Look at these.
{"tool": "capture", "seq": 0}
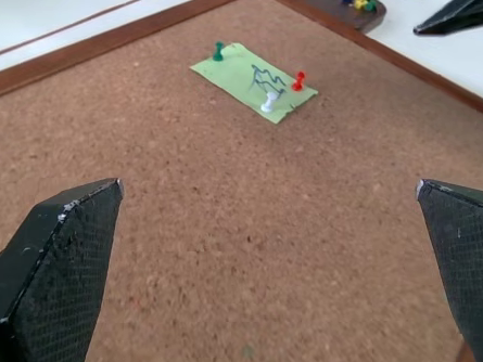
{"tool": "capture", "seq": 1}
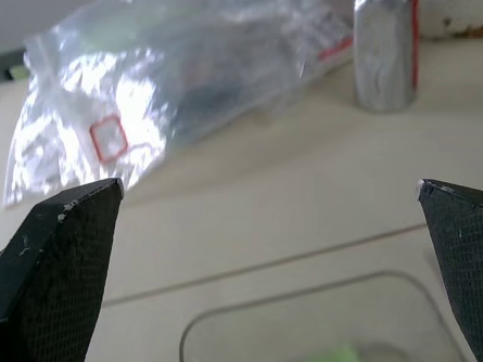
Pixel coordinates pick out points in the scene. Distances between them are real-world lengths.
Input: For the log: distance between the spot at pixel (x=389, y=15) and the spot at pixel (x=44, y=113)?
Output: 32.6 centimetres
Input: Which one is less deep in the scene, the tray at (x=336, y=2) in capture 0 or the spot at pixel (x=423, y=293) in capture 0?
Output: the spot at pixel (x=423, y=293) in capture 0
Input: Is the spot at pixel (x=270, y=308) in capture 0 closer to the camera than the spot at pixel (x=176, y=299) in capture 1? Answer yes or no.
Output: yes
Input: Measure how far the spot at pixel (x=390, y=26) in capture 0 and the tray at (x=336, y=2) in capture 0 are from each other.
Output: 5.7 centimetres
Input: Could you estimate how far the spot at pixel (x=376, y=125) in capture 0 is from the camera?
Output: 29.0 centimetres
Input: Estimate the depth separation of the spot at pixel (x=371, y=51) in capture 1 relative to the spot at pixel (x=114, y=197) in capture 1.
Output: 21.5 centimetres
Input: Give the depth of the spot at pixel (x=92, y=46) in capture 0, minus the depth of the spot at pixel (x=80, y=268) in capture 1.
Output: 20.2 centimetres
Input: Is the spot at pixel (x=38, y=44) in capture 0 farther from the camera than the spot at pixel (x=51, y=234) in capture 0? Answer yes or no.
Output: yes
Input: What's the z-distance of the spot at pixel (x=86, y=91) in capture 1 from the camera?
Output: 39.0 centimetres
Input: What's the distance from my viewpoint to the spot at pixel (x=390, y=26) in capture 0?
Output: 41.2 centimetres
